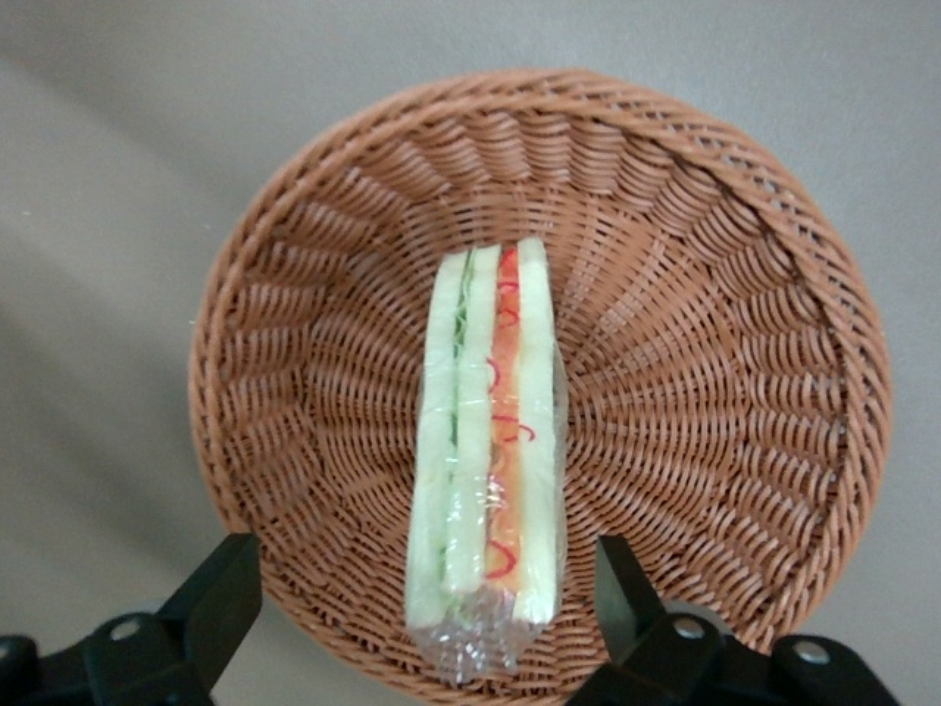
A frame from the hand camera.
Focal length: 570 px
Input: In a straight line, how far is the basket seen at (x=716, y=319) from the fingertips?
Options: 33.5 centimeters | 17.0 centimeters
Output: 17.0 centimeters
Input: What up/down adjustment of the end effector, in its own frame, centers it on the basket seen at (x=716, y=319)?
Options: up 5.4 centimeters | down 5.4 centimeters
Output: up 5.4 centimeters
